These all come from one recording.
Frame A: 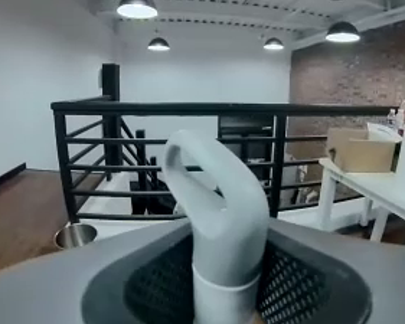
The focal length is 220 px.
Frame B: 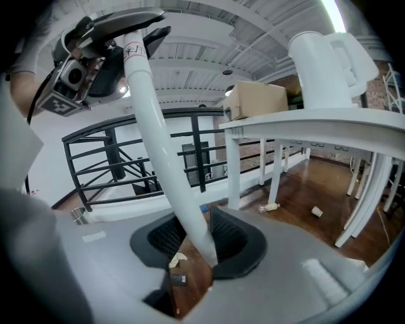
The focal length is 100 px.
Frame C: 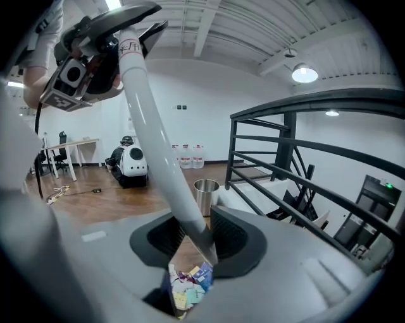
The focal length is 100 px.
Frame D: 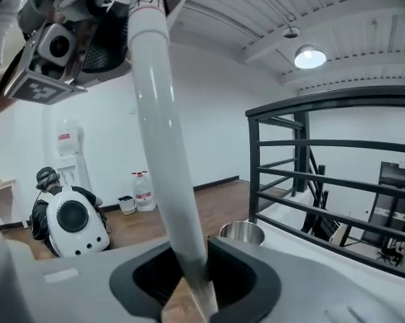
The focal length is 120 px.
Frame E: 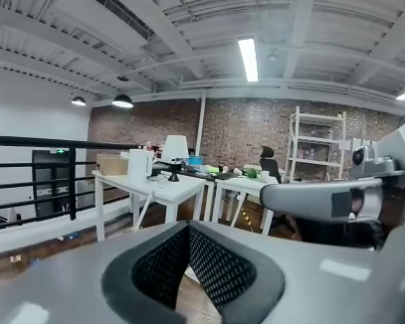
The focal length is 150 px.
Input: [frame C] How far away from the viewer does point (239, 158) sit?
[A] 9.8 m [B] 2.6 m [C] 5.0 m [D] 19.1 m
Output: [B]
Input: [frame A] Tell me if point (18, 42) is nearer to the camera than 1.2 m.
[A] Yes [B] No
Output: [B]
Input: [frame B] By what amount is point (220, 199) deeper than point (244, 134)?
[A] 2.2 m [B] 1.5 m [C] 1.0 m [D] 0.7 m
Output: [D]
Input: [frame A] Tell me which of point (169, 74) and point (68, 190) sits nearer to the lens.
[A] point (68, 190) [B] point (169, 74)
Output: [A]
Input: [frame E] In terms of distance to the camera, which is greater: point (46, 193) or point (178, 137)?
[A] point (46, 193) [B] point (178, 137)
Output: [A]
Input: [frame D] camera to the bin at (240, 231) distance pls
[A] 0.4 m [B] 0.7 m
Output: [B]
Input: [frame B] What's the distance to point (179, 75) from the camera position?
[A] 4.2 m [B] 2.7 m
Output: [B]
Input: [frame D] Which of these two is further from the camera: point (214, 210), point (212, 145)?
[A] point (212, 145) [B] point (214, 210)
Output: [A]
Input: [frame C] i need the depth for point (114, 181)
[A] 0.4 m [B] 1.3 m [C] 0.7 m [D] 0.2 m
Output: [B]
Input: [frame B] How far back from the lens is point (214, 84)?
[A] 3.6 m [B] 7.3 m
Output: [A]
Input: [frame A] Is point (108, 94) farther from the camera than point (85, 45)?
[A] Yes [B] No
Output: [B]
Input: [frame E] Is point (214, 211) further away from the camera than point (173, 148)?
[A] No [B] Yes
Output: [B]
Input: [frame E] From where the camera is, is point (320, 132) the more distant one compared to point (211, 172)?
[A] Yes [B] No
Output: [A]
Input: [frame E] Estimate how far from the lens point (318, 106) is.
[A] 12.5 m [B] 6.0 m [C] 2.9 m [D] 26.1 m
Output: [C]
